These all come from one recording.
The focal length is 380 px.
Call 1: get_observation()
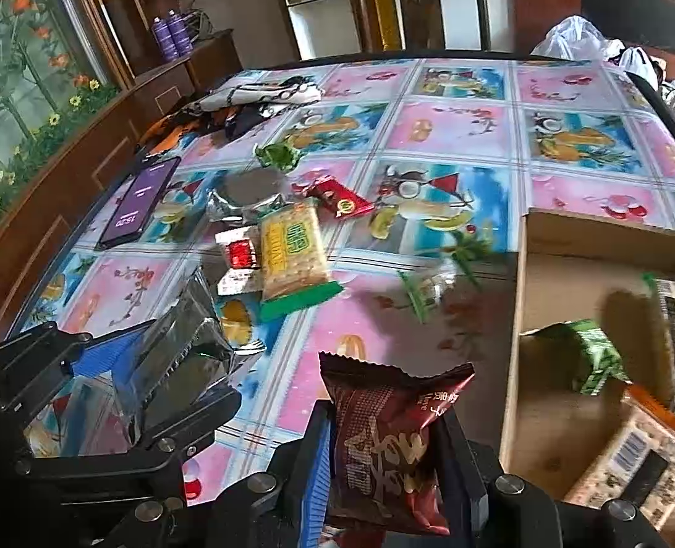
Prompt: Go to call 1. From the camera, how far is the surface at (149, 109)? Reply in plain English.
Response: The surface at (149, 109) lies at roughly 131.2 cm from the camera.

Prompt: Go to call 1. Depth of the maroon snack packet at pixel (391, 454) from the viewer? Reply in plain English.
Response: The distance from the camera to the maroon snack packet at pixel (391, 454) is 9.3 cm.

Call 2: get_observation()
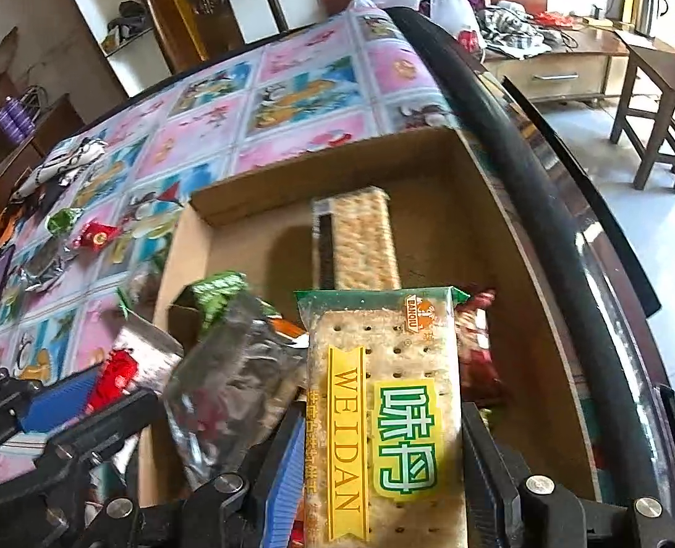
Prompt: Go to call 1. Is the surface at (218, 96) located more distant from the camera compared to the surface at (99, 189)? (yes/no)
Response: no

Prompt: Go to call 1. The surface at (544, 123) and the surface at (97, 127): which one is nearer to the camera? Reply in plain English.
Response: Measured from the camera, the closer of the surface at (544, 123) and the surface at (97, 127) is the surface at (544, 123).

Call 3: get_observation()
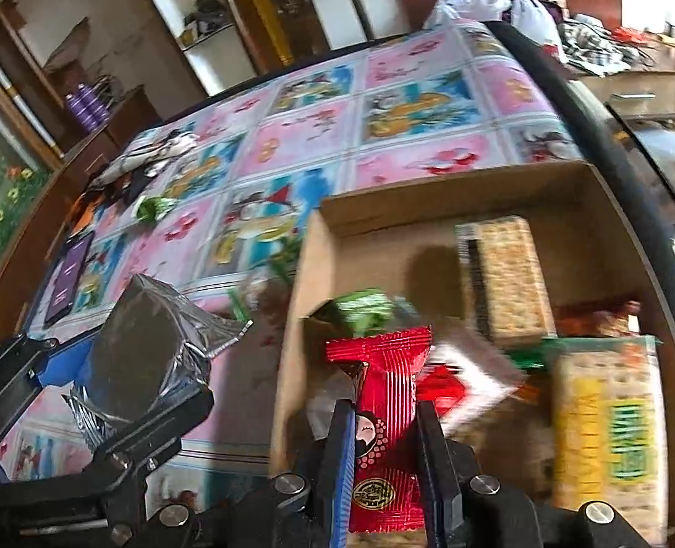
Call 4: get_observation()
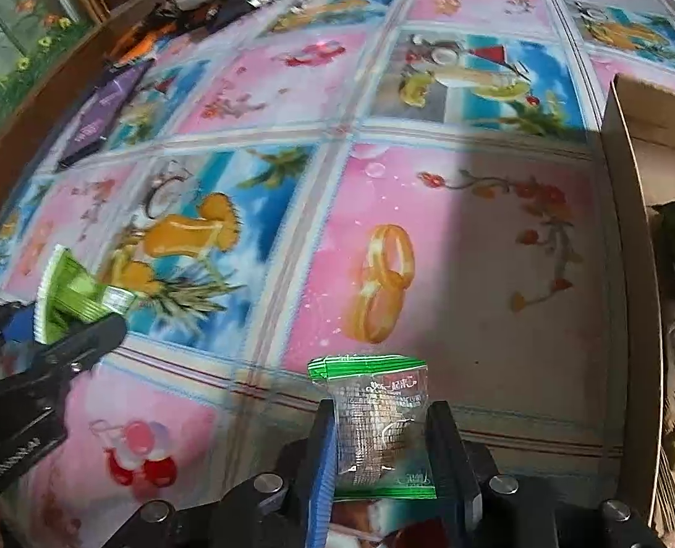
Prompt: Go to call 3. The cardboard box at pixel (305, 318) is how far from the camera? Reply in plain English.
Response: The cardboard box at pixel (305, 318) sits 23.6 cm from the camera.

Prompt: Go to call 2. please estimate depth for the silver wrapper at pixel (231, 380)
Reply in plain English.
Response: The z-distance from the camera to the silver wrapper at pixel (231, 380) is 16.0 cm.

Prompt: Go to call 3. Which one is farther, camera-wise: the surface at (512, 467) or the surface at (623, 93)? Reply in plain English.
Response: As for the surface at (512, 467) and the surface at (623, 93), the farther away is the surface at (623, 93).

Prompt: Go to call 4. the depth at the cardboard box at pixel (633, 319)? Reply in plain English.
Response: The distance from the camera to the cardboard box at pixel (633, 319) is 11.2 cm.

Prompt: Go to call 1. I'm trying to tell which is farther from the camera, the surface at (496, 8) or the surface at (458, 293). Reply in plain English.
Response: Comparing the surface at (458, 293) and the surface at (496, 8), the more distant object is the surface at (496, 8).

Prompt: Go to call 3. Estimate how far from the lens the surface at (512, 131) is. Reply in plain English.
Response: In camera coordinates, the surface at (512, 131) has a depth of 31.2 cm.

